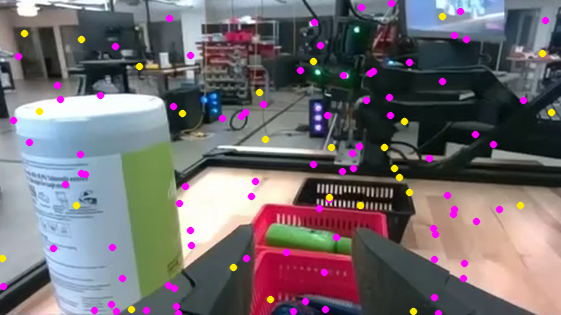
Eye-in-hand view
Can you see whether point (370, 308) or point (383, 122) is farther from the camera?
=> point (383, 122)
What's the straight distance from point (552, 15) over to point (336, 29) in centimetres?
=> 406.2
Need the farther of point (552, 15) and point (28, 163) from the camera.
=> point (552, 15)
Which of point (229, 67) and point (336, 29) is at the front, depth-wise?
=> point (336, 29)
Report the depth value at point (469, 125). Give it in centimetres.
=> 70.9
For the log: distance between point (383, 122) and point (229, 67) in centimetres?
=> 374.3
